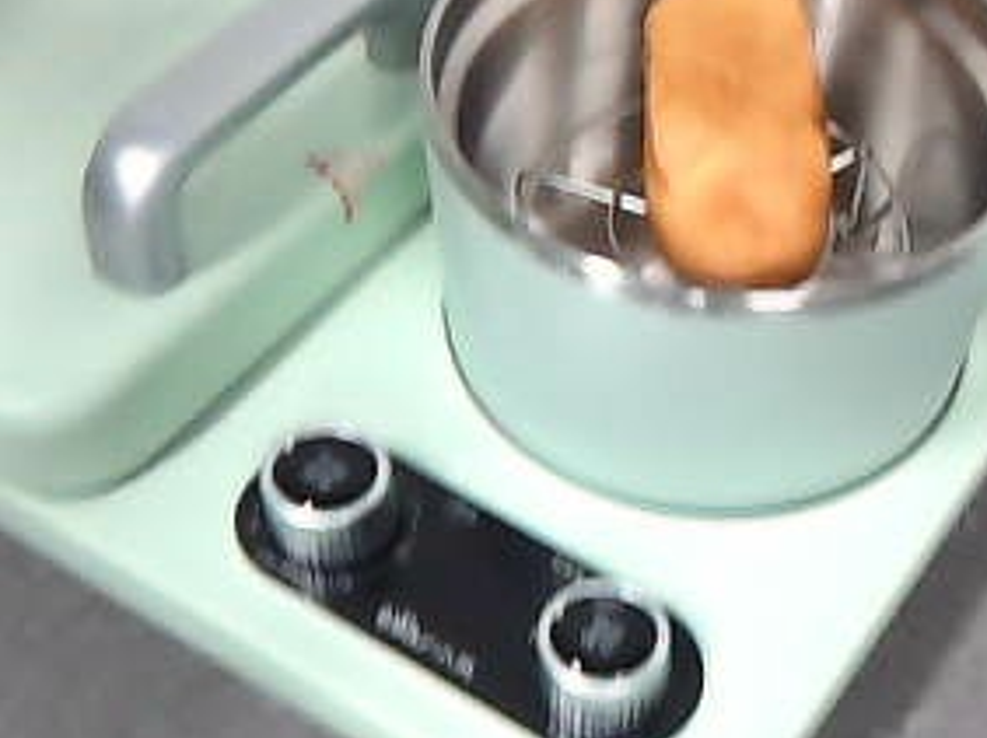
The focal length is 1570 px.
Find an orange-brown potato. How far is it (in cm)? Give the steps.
Position in the image: (733, 96)
Opposite edges: (645, 125), (824, 125)
Apparent size = 824 − 645 = 179 px
Actual size ≈ 4.5 cm
Depth = focal length × actual size ÷ apparent size = 1570 × 4.5 ÷ 179 = 39.5 cm
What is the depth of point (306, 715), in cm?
40.8
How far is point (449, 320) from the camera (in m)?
0.438
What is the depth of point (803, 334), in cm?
36.6
